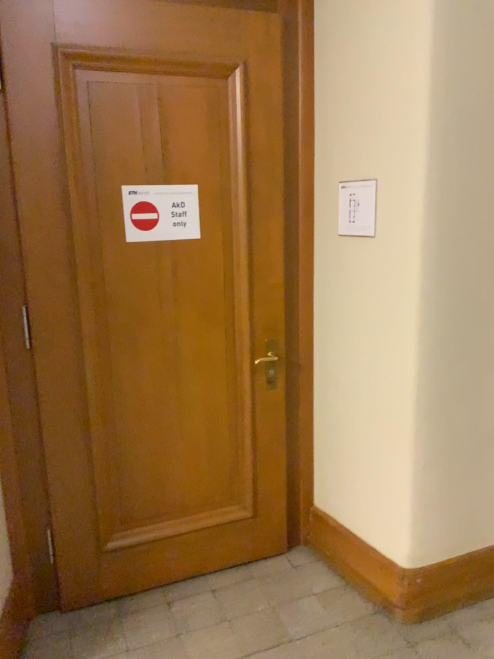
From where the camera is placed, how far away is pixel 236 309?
2.32 m

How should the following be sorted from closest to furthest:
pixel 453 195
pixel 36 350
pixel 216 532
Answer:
pixel 453 195, pixel 36 350, pixel 216 532

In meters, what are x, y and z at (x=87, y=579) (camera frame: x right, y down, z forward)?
(-0.68, 1.09, 2.31)

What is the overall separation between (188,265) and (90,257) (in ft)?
1.27

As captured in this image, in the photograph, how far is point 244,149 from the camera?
2.20 m

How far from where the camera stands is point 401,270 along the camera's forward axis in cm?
199

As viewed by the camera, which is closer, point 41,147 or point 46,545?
point 41,147

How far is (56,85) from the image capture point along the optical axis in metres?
1.90

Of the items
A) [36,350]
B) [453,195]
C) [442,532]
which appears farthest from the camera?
[442,532]

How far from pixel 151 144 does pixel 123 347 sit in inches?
31.6

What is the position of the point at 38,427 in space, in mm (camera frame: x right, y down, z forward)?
(-820, 415, 2143)

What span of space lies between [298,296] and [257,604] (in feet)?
4.36

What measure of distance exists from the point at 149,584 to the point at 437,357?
1589 millimetres

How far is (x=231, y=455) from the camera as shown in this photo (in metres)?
2.45

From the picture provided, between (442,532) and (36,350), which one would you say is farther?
(442,532)

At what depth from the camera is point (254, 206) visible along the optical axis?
2281mm

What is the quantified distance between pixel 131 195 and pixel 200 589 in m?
1.70

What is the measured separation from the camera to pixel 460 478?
219 cm

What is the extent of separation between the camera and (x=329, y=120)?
224cm

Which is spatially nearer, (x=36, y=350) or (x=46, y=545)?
(x=36, y=350)

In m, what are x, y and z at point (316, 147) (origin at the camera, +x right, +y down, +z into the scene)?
(0.30, -0.75, 2.31)

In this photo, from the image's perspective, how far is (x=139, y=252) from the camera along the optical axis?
2135 mm

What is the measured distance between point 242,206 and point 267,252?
237mm
